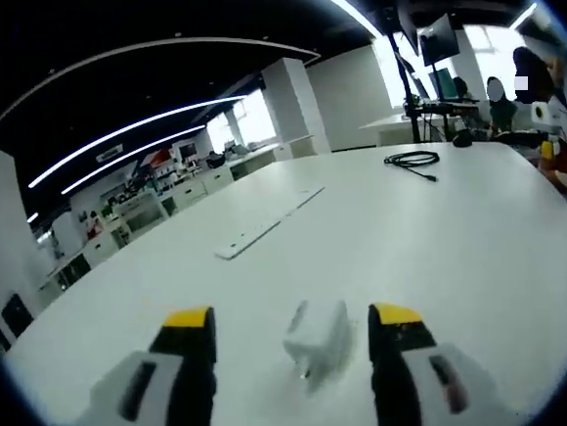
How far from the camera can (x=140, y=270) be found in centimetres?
39.5

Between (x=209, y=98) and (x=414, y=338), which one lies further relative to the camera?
(x=209, y=98)

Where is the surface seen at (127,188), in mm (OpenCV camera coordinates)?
(-4733, -735, 4898)

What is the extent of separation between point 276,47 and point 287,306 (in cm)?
454.5

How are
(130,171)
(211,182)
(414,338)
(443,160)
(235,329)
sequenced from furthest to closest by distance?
(130,171)
(211,182)
(443,160)
(235,329)
(414,338)

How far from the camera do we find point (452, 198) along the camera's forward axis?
0.844ft

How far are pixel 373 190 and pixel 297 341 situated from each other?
35.3 centimetres

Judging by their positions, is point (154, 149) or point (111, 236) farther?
point (154, 149)

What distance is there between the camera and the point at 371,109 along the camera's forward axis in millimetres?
4230

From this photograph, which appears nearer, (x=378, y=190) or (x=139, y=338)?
(x=139, y=338)

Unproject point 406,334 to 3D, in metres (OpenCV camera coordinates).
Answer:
(0.054, 0.054, 0.068)

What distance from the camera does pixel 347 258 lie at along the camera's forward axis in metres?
0.238

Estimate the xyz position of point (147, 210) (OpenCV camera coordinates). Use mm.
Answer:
(-1215, -26, 1545)

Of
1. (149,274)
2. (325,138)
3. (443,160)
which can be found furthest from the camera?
(325,138)

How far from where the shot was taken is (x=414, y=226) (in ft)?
0.784

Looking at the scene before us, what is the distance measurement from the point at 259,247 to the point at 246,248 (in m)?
0.026

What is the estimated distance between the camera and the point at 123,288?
0.334m

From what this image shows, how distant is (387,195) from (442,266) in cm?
21.3

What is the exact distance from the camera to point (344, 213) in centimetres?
34.3

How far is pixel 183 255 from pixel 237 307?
9.78 inches

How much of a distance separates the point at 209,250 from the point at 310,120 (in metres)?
4.396

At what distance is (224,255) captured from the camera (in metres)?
0.344

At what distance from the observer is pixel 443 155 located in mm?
451
